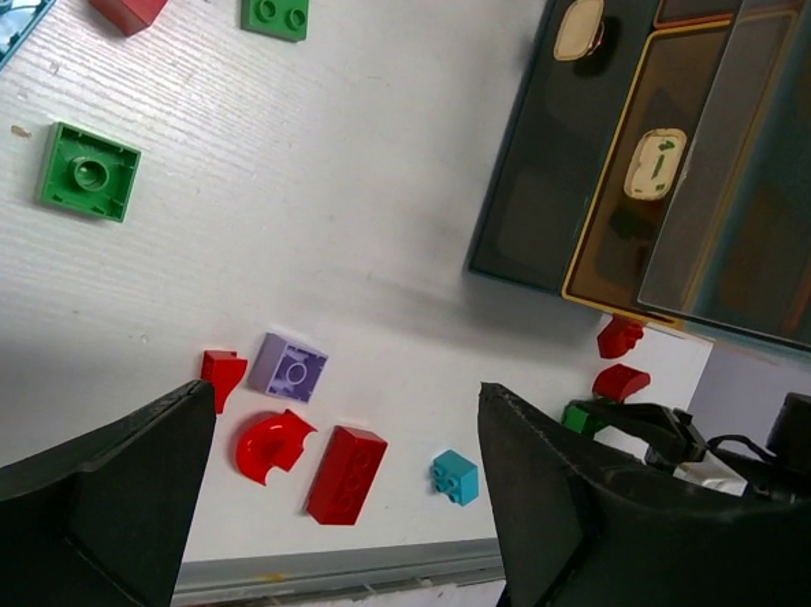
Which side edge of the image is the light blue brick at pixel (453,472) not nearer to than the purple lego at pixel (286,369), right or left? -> left
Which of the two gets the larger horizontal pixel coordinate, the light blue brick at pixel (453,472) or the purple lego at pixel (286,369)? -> the light blue brick
